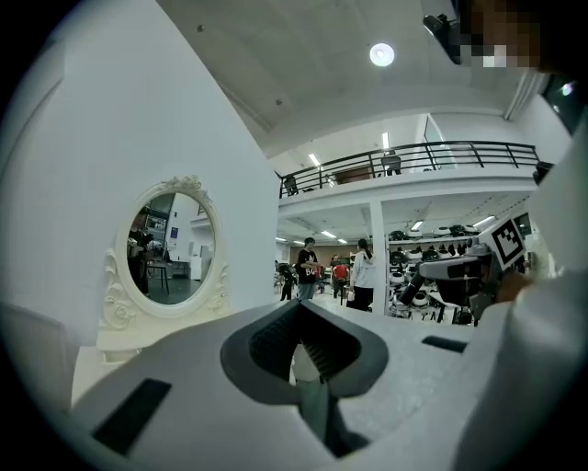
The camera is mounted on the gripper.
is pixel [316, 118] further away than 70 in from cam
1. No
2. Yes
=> 2.
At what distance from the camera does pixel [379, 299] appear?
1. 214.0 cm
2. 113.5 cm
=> 1.
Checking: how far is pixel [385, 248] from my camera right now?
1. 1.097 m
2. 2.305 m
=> 2.
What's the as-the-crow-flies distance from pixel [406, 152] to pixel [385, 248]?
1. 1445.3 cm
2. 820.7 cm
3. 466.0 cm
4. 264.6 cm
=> 4.
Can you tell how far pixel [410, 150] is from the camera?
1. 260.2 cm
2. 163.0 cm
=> 1.
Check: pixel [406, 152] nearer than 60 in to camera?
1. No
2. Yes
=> 1.
